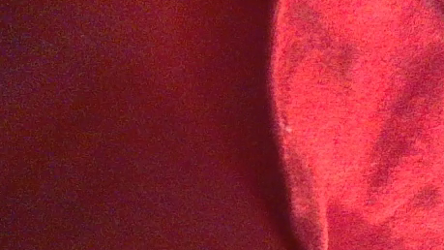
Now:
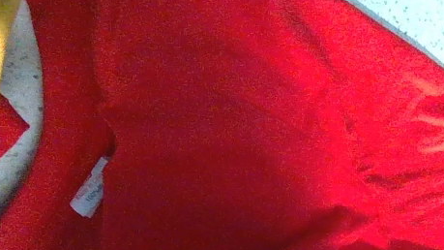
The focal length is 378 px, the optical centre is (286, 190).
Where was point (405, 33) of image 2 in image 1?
out of view
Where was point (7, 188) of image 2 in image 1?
out of view
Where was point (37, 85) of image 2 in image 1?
out of view
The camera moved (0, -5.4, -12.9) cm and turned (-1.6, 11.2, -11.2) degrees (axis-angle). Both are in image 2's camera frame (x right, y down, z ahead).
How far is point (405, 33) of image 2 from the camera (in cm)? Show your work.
In image 1: out of view, so can't triangulate
Depth by eye ≈ 24.2 cm
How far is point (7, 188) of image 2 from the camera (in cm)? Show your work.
In image 1: out of view, so can't triangulate
Depth by eye ≈ 15.7 cm
